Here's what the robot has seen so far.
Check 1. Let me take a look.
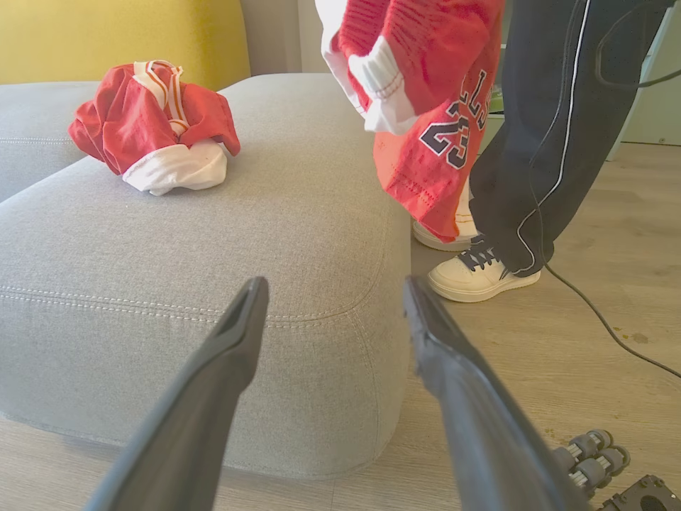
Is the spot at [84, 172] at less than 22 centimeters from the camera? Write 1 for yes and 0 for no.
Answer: 0
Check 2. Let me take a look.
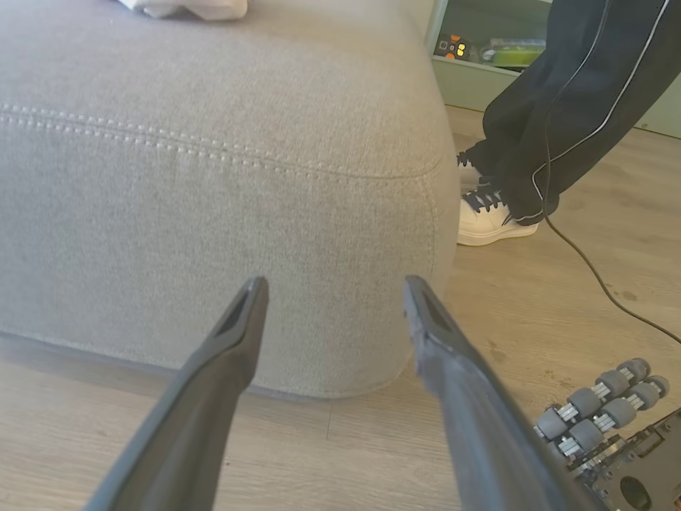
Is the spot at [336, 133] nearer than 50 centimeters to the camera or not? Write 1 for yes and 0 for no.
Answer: 1
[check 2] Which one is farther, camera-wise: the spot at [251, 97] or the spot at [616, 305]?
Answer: the spot at [616, 305]
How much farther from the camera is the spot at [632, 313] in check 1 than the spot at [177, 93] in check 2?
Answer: 54.4 centimeters
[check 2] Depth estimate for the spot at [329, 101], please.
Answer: roughly 24.0 centimeters
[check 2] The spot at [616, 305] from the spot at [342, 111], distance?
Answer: roughly 74.0 centimeters
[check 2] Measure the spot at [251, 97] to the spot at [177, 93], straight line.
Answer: roughly 4.7 centimeters
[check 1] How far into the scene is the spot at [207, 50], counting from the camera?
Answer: roughly 102.7 centimeters
